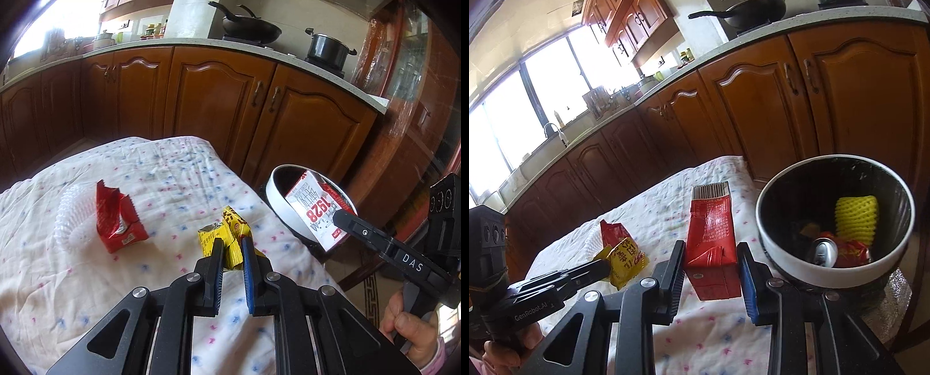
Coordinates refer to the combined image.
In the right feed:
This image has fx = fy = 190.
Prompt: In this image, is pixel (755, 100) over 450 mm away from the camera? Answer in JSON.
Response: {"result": true}

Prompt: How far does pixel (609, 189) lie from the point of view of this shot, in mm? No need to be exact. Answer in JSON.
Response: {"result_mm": 1399}

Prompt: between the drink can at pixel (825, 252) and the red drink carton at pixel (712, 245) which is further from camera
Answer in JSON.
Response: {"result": "drink can"}

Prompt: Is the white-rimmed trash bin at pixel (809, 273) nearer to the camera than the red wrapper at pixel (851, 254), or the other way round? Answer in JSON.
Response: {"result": "white-rimmed trash bin"}

